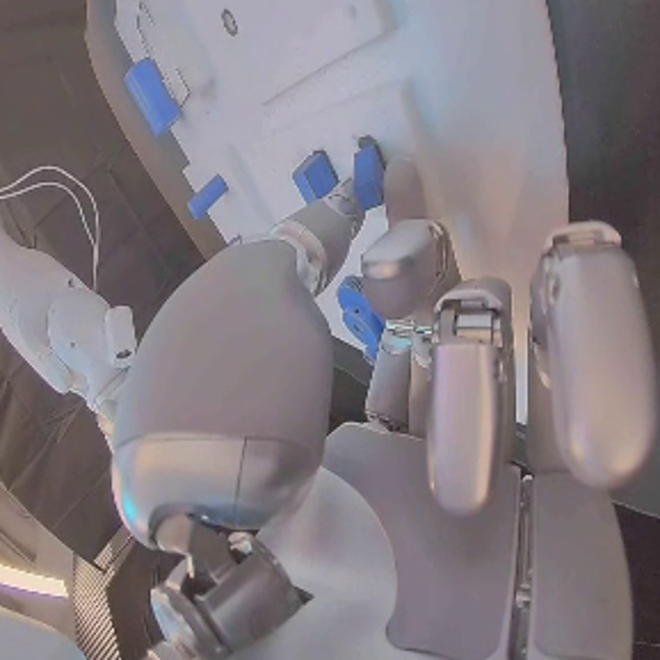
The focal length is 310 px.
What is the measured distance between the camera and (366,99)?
10.4 centimetres

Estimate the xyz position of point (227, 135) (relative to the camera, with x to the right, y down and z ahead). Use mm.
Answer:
(-85, -121, 219)

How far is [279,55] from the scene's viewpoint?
0.12 m

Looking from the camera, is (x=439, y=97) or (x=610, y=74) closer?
(x=610, y=74)

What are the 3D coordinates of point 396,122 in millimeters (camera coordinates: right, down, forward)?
(25, -62, 102)

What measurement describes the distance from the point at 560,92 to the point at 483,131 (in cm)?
2.9

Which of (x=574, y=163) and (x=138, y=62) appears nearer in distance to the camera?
(x=574, y=163)

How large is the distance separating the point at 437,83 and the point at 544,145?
0.04 m

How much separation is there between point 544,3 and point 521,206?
0.196 feet

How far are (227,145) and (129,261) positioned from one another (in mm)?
1028

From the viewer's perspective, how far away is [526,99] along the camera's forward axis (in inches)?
2.78

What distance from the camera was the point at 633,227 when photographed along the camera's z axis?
0.07 meters

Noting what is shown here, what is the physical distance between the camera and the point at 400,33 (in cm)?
8.2

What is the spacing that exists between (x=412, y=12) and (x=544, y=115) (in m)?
0.05

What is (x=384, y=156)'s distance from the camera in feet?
0.39

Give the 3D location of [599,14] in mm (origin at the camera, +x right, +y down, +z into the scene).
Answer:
(73, -64, 43)

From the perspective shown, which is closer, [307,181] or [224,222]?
[307,181]

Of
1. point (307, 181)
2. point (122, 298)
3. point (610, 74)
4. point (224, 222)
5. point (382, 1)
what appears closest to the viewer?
point (610, 74)

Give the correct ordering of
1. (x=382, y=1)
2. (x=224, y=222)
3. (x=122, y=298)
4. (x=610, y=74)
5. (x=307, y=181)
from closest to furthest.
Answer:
1. (x=610, y=74)
2. (x=382, y=1)
3. (x=307, y=181)
4. (x=224, y=222)
5. (x=122, y=298)

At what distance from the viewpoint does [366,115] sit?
11.0 centimetres

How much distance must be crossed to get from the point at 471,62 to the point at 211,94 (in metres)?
0.20

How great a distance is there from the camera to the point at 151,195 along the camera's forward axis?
1.00 meters

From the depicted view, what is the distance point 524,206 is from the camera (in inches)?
3.79
